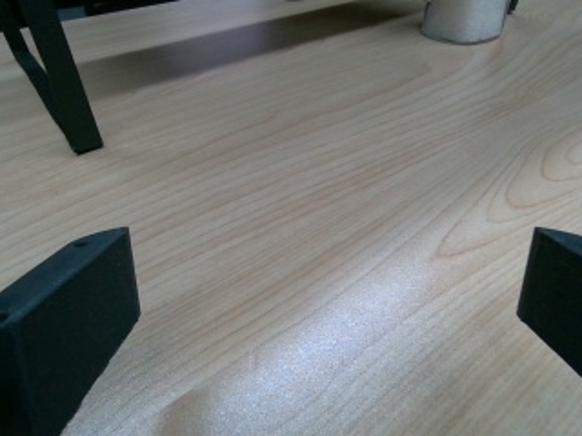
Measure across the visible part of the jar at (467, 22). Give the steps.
Physical span ≈ 8.5 cm
Endpoints: (422, 22), (502, 22)
Apparent span = 502 − 422 = 80 px
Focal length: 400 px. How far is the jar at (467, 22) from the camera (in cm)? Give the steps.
Depth = focal length × physical span ÷ apparent span = 400 × 8.5 ÷ 80 = 42.5 cm
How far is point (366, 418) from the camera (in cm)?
13.8
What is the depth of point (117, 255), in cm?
8.4
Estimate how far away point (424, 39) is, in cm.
45.2
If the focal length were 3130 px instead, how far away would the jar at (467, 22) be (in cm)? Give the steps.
Depth = focal length × physical span ÷ apparent span = 3130 × 8.5 ÷ 80 = 332.6 cm
